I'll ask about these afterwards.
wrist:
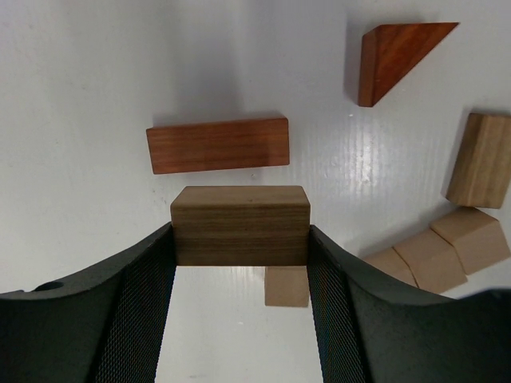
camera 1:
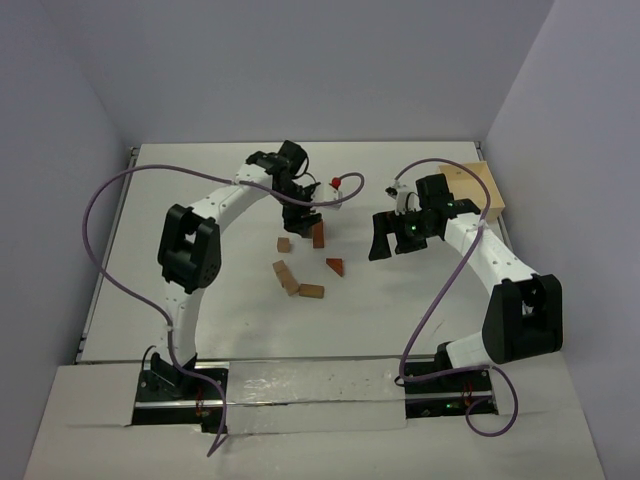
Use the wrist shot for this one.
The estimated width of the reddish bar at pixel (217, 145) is 3.0 centimetres.
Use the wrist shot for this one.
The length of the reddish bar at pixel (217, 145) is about 9.0 centimetres.
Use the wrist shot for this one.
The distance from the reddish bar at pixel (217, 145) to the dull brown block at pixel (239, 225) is 8.0 centimetres.
